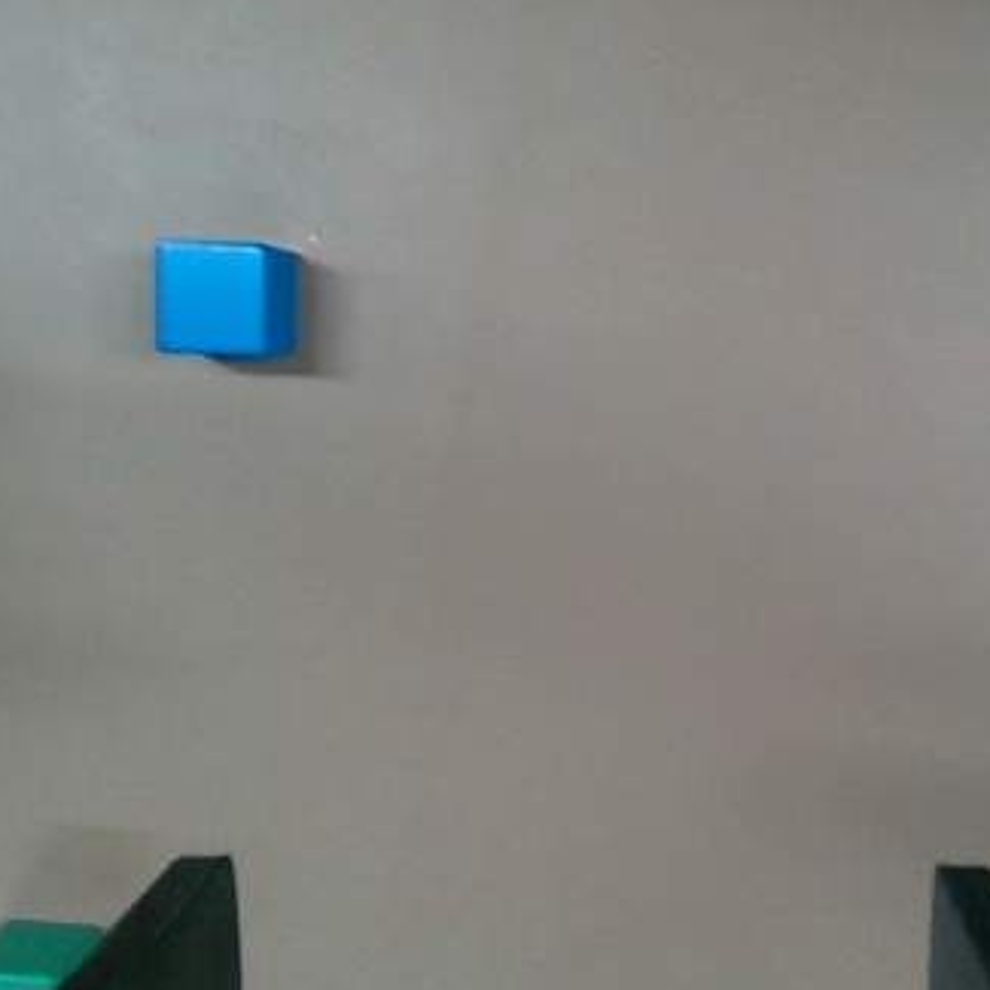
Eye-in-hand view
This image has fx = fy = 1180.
(1) Does the small matte blue cube near [223, 293] appear on the left or right relative to the tool tip?
Solution: left
(2) how far forward must the claw go to be level with the small matte blue cube near [223, 293]
I need it in centimetres. Digits only.
Solution: 37.1
